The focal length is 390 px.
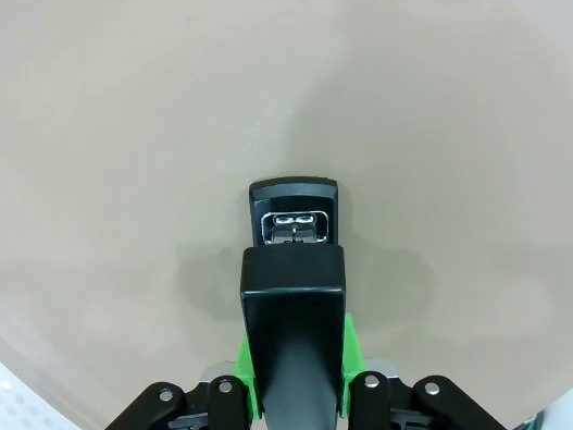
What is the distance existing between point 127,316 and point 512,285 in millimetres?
181

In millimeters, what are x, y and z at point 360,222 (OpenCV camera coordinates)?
(28, 3, 151)

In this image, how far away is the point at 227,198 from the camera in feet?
0.490

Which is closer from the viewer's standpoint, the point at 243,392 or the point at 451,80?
the point at 243,392

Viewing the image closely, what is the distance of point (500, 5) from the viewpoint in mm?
116

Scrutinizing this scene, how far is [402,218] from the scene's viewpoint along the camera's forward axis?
0.150 meters

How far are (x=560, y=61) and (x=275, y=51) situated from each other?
111 millimetres

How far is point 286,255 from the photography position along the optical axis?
0.329 feet

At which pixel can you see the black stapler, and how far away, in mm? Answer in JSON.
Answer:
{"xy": [293, 286], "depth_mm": 93}

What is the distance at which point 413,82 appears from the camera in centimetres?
13.0

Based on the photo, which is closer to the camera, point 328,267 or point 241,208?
point 328,267

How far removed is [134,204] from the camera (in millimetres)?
152

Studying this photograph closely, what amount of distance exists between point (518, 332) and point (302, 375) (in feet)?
0.423

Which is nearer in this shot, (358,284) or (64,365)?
(358,284)

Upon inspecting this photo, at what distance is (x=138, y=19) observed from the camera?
12.4cm

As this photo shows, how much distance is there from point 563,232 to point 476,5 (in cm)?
10.6

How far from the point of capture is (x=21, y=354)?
0.630 feet

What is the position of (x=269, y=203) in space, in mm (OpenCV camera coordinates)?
(-6, -4, 141)
